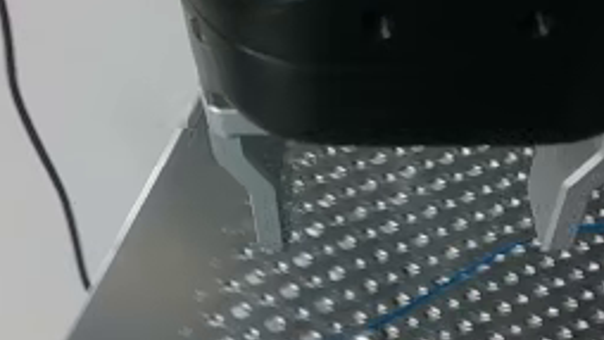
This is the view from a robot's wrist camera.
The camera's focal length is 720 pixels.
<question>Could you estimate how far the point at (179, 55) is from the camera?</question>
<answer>Around 445 millimetres.</answer>
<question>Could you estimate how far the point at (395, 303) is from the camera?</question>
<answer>Around 403 millimetres.</answer>
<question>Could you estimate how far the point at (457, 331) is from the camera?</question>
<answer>Around 401 millimetres.</answer>
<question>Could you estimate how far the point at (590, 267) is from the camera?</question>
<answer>Around 440 millimetres.</answer>
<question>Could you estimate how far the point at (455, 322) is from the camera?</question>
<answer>Around 402 millimetres.</answer>
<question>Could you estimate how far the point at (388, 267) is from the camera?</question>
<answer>Around 407 millimetres.</answer>
